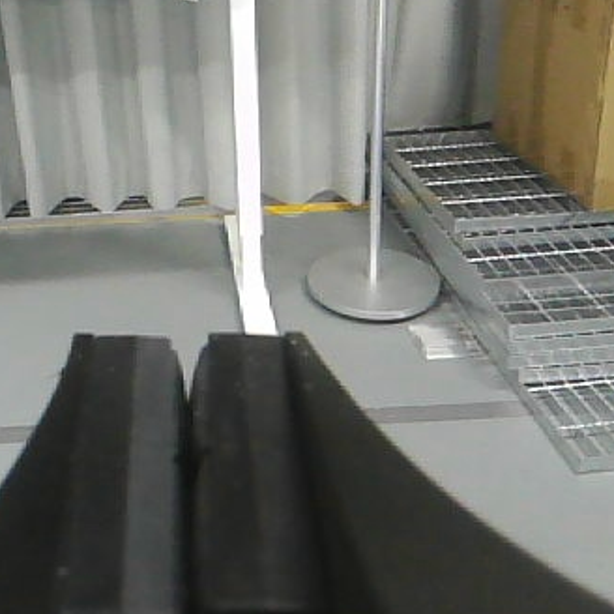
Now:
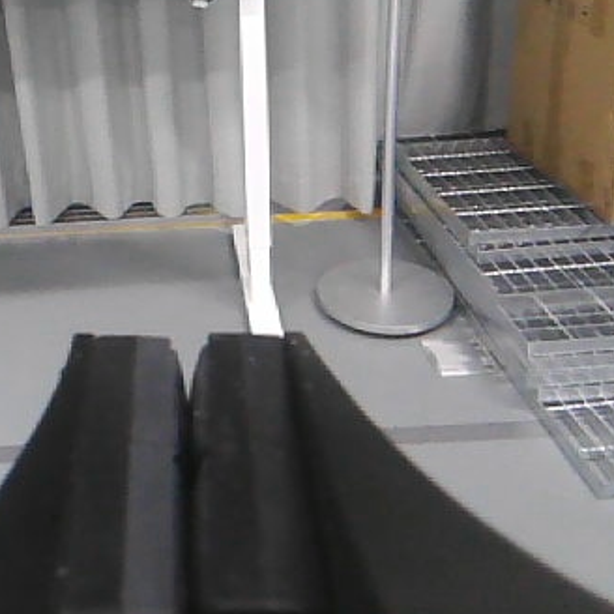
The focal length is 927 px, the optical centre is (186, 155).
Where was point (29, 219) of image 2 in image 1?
[24, 212]
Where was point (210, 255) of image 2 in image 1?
[203, 246]
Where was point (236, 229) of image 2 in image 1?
[228, 220]
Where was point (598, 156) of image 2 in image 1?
[579, 145]
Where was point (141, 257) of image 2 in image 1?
[135, 247]
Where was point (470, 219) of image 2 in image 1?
[456, 208]
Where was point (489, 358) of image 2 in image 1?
[473, 342]
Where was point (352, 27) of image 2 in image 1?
[341, 21]
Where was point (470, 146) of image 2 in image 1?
[457, 138]
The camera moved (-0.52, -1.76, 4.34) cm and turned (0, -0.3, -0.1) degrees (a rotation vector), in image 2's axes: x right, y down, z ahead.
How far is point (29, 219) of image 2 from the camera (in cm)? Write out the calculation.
Match in image 1: (24, 212)
Lens distortion: small
With the camera's turn undone = (24, 212) rotated by (0, 0.3, 0.1) degrees = (29, 212)
Parallax in y = 212 − 219 = -7 px, too small to triangulate
Estimated depth ≈ 226.7 cm
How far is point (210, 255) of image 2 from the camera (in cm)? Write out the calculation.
Match in image 1: (203, 246)
Lens distortion: small
With the camera's turn undone = (203, 246) rotated by (0, 0.3, 0.1) degrees = (208, 246)
Parallax in y = 246 − 255 = -9 px, too small to triangulate
Estimated depth ≈ 212.0 cm
